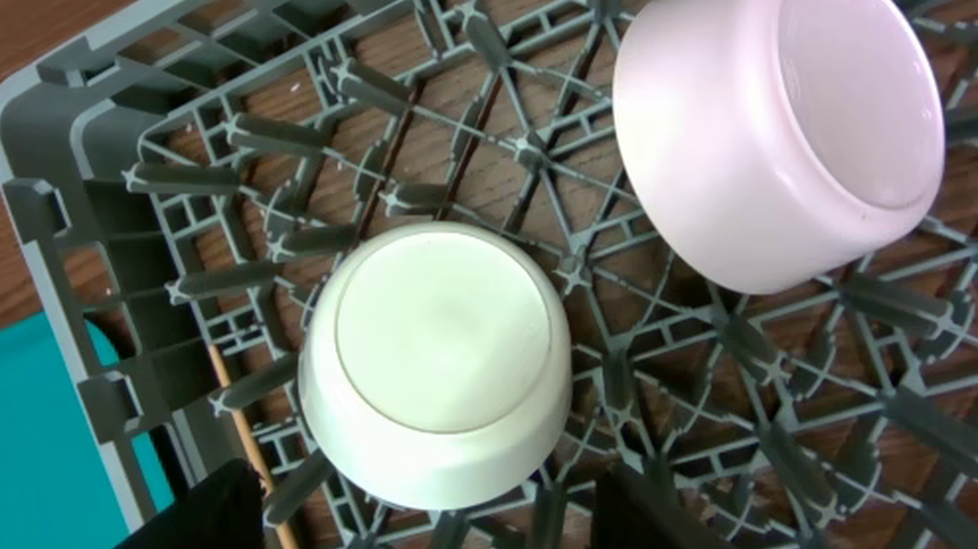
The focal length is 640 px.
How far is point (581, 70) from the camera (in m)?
0.303
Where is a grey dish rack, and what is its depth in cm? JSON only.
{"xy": [78, 206], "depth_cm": 31.1}
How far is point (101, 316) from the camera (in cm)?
38.5
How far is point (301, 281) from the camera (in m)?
0.349
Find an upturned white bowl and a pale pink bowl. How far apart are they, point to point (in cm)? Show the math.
Upturned white bowl: pixel (435, 362), depth ≈ 23.4 cm
Pale pink bowl: pixel (787, 107), depth ≈ 18.0 cm
Offset across the image ≈ 12.7 cm
Depth offset = 23.4 - 18.0 = 5.4 cm
Distance = √(offset across the image² + depth offset²) = √(12.7² + 5.4²) = 13.8 cm
